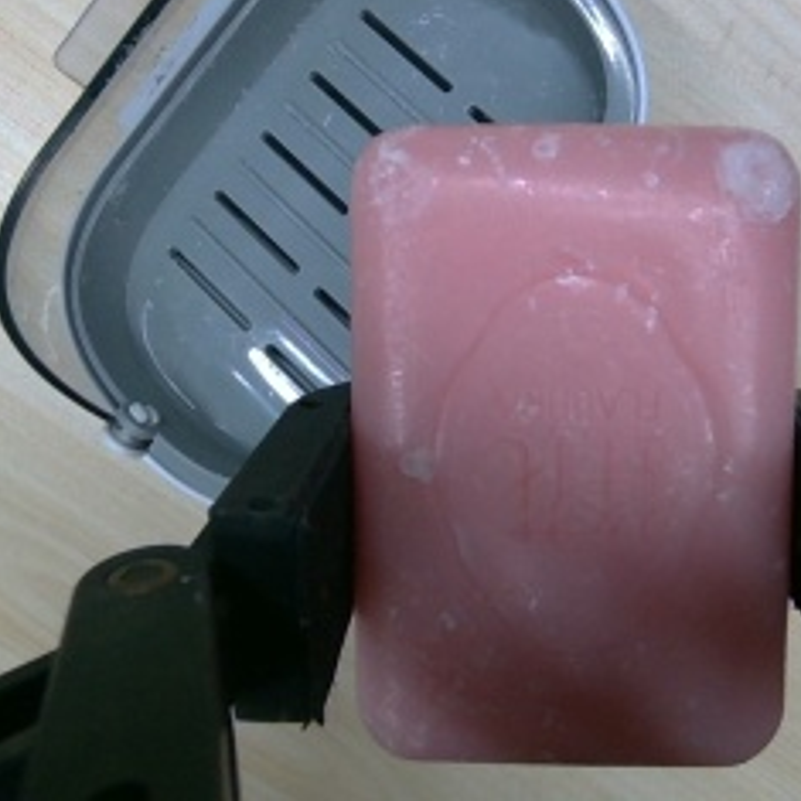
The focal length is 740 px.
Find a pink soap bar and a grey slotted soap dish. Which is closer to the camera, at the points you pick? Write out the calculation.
Pink soap bar: pixel (577, 247), depth ≈ 7.8 cm
Grey slotted soap dish: pixel (172, 250), depth ≈ 15.9 cm
Comparison: 7.8 < 15.9
Answer: pink soap bar
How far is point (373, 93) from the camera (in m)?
0.15
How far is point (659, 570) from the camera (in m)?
0.08
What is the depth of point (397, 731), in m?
0.09
